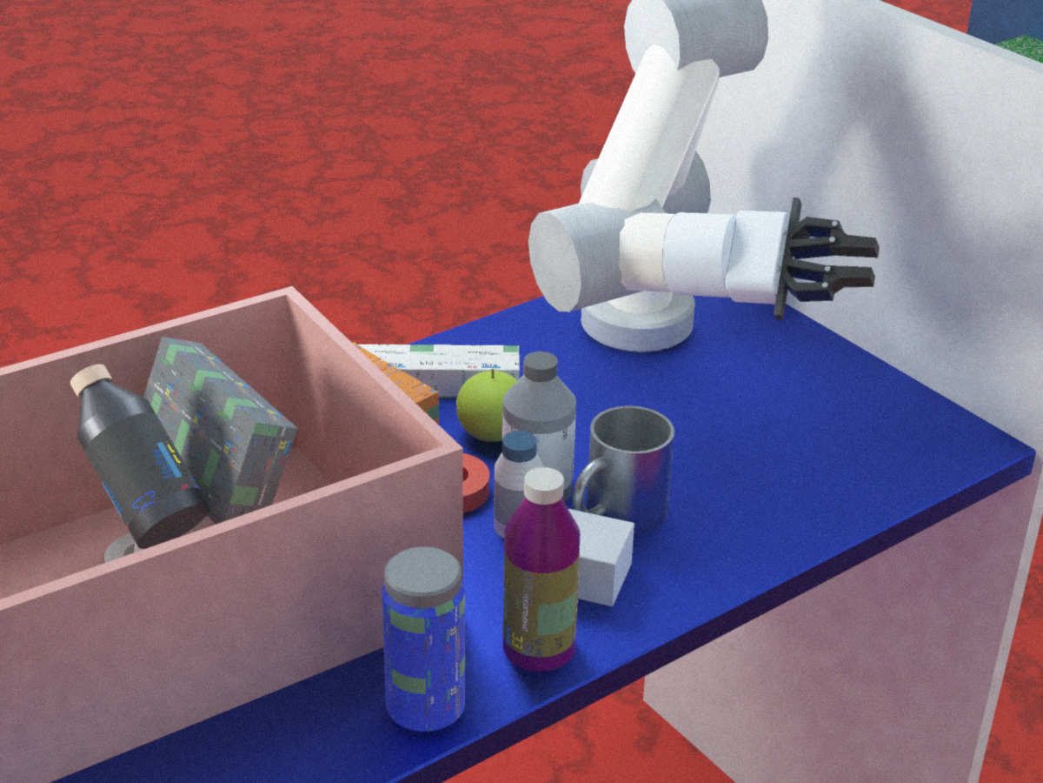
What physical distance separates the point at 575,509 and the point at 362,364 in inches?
8.92

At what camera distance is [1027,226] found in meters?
1.50

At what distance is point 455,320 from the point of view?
10.560 ft

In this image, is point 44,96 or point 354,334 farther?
point 44,96

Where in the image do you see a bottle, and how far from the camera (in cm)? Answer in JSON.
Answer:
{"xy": [136, 460], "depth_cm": 123.9}

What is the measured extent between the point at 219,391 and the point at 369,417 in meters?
0.14

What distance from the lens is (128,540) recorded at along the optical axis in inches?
55.20

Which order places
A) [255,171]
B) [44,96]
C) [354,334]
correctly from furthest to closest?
[44,96], [255,171], [354,334]

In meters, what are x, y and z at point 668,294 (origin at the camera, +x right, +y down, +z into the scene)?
(0.156, -0.103, 1.724)

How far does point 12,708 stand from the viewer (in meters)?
1.15

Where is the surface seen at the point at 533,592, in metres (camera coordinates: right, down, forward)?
(0.009, 0.155, 1.262)

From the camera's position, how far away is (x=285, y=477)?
151.6 cm

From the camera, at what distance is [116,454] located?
1.24 metres

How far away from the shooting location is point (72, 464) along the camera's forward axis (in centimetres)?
142.6

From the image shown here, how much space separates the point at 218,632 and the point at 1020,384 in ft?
2.66

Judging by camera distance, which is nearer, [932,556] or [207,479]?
[207,479]

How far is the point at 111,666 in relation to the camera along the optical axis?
1178 millimetres

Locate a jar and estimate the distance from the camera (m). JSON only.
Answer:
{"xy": [424, 639], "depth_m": 1.189}

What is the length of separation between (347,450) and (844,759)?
0.87 meters
